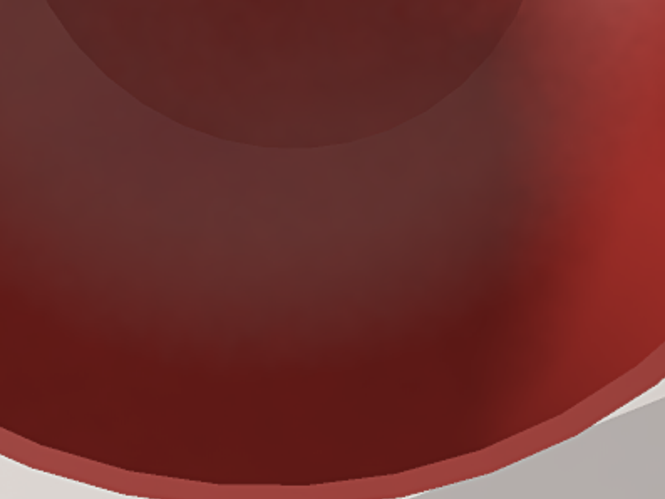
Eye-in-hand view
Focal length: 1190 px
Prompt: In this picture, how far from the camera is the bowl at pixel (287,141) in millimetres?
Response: 137 mm.

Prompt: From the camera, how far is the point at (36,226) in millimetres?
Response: 129 mm.

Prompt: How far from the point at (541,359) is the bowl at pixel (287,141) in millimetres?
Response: 40 mm.

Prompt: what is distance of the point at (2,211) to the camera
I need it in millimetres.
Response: 128 mm.

